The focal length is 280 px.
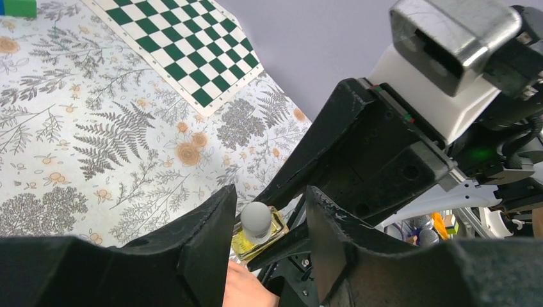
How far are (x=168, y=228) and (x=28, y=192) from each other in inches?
14.49

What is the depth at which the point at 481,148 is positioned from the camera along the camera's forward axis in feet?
0.74

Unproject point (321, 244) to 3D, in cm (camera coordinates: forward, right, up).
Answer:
(8.7, 1.5, -2.8)

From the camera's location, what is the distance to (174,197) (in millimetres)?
447

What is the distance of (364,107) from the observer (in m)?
0.15

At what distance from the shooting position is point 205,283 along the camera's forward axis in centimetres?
7.8

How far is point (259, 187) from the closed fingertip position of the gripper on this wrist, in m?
0.42

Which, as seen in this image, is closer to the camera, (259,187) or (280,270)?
(280,270)

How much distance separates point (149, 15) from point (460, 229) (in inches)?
49.54

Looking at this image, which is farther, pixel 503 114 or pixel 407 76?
pixel 503 114

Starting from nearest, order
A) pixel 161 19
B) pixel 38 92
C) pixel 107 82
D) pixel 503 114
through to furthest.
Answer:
pixel 503 114
pixel 38 92
pixel 107 82
pixel 161 19

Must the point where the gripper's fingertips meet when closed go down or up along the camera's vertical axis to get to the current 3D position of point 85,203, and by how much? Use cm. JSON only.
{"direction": "down", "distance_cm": 4.5}

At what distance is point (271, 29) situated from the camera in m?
0.73

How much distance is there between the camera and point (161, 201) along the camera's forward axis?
0.43 meters

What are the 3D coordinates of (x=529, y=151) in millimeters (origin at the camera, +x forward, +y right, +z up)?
(229, 216, 4)

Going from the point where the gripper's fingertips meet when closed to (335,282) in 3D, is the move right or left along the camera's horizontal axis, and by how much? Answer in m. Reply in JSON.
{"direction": "right", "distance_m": 0.018}

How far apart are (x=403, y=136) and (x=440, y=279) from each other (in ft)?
0.41

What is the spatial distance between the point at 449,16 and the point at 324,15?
0.62 meters

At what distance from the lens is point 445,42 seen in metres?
0.10

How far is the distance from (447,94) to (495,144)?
130 millimetres

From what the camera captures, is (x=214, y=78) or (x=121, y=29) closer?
(x=121, y=29)

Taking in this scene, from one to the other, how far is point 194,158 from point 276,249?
0.37 meters

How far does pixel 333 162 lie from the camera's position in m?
0.19

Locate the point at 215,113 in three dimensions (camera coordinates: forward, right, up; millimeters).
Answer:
(580, -121, 90)

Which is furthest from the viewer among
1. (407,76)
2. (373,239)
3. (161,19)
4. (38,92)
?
(161,19)

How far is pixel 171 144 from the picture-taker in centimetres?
48.6

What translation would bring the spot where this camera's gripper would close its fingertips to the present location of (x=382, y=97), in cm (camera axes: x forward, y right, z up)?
(0.0, 6.2, 5.1)
